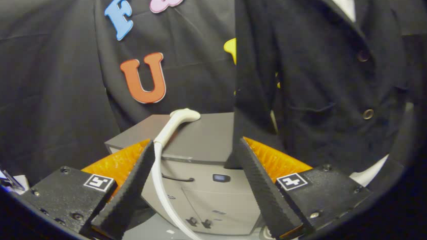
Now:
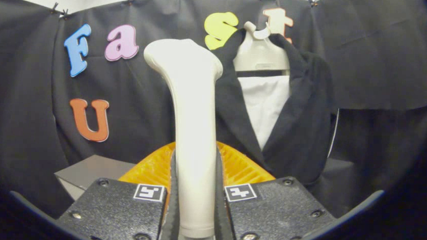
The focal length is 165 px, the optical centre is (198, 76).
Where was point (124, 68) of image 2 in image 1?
[173, 14]
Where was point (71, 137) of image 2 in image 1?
[124, 104]
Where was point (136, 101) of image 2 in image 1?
[194, 45]
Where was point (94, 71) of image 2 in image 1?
[141, 28]
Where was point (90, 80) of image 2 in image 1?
[139, 37]
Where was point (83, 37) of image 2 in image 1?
[124, 1]
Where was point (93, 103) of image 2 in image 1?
[146, 59]
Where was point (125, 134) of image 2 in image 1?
[184, 84]
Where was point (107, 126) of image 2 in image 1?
[163, 80]
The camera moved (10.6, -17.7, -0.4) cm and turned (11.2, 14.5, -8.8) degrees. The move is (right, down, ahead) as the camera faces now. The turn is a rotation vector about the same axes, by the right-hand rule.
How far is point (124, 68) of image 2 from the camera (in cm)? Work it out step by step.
Same point in image 1: (173, 14)
Lens distortion: too large to triangulate
Depth by eye ≈ 76.6 cm
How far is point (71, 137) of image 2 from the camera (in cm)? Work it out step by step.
Same point in image 1: (124, 104)
Lens distortion: too large to triangulate
Depth by eye ≈ 73.2 cm
